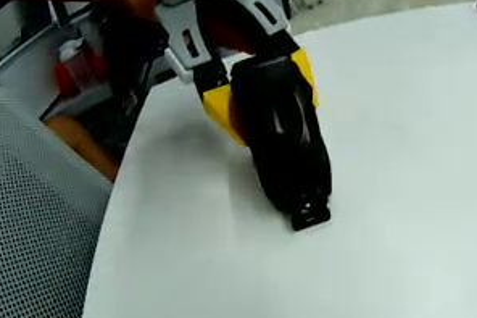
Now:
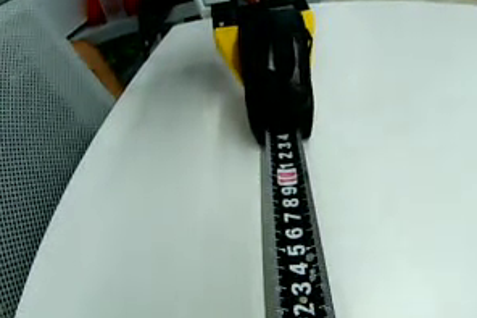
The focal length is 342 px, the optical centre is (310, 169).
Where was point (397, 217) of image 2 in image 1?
[441, 254]
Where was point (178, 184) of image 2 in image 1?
[205, 267]
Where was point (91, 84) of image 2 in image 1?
[82, 170]
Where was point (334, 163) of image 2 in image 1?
[362, 211]
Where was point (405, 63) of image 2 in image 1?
[398, 84]
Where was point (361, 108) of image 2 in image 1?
[371, 144]
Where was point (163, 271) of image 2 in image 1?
out of view
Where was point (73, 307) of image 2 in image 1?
out of view
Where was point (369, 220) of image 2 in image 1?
[415, 264]
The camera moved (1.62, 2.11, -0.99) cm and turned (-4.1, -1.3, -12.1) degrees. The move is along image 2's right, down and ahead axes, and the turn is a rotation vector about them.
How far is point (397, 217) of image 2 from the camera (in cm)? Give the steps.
In image 1: (441, 254)
Lens distortion: too large to triangulate
Estimated depth ~ 17.9 cm
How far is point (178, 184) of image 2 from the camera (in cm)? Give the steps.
In image 1: (205, 267)
Lens distortion: too large to triangulate
Estimated depth ~ 20.6 cm
